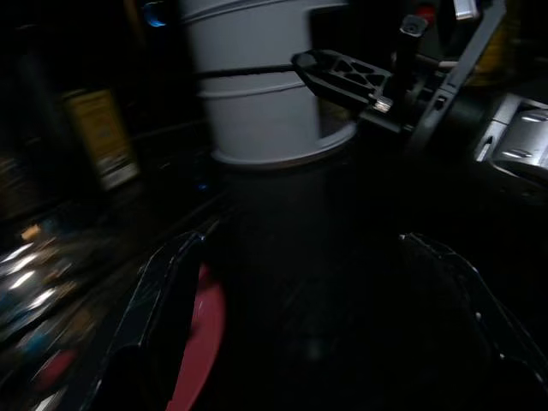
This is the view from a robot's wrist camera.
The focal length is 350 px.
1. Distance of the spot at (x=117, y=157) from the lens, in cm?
53.9 centimeters
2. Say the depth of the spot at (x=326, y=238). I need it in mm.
315 millimeters
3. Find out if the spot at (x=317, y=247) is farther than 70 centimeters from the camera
no
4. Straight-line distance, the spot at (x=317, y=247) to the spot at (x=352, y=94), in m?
0.137 meters
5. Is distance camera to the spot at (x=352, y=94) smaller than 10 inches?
yes
